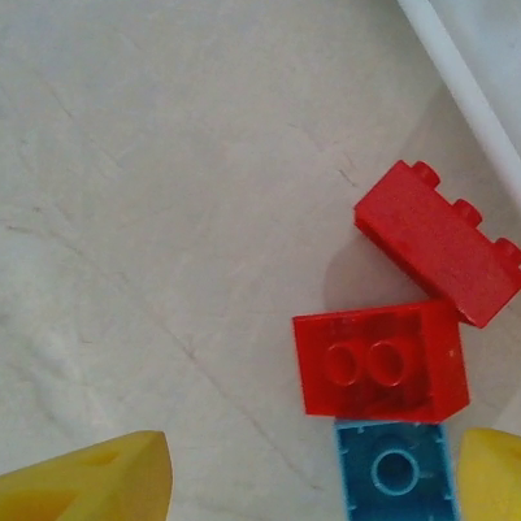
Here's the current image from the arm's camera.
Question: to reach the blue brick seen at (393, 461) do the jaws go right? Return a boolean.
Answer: true

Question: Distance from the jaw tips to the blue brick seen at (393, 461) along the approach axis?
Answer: 4.0 centimetres

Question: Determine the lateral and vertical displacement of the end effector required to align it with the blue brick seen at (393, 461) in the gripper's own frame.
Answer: 2.4 centimetres to the right and 4.5 centimetres down

